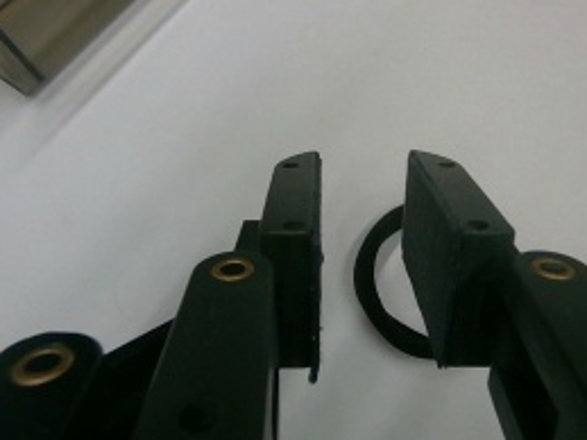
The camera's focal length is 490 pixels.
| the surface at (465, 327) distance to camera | 85 millimetres |
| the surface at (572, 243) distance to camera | 150 millimetres |
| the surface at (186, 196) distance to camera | 161 millimetres |
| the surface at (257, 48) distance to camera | 178 millimetres |
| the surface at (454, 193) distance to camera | 90 millimetres |
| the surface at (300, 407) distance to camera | 139 millimetres |
